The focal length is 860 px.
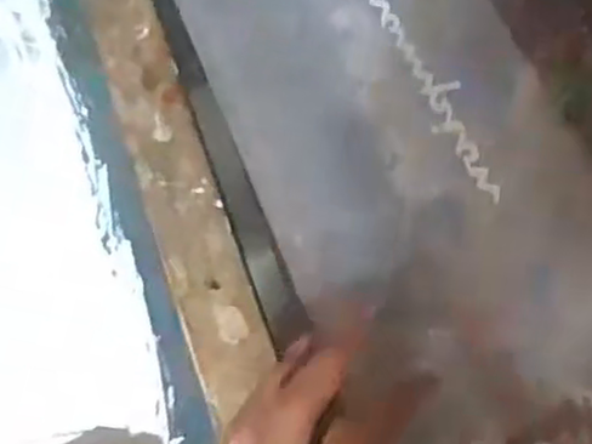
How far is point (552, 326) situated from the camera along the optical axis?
1.434 feet

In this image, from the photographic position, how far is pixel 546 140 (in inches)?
18.68

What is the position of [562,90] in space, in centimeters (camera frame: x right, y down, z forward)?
(15.5, -7.6, 48.1)

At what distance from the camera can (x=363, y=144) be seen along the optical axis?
468 mm

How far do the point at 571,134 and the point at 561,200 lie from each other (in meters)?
0.041

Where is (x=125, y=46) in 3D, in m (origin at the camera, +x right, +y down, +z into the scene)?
(-0.088, -0.093, 0.466)

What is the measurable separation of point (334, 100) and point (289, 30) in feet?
0.164

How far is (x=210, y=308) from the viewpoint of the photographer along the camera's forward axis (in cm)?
42.0

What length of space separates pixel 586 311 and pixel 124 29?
287 mm

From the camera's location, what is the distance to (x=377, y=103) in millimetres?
479

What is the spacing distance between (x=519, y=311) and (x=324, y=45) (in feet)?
0.607

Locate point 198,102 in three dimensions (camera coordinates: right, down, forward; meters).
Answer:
(-0.049, -0.063, 0.457)

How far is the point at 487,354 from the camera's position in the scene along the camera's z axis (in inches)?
16.90

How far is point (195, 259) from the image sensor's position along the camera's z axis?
0.428 meters

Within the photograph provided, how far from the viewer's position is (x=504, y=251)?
45.3 centimetres

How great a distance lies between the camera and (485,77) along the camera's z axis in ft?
1.594
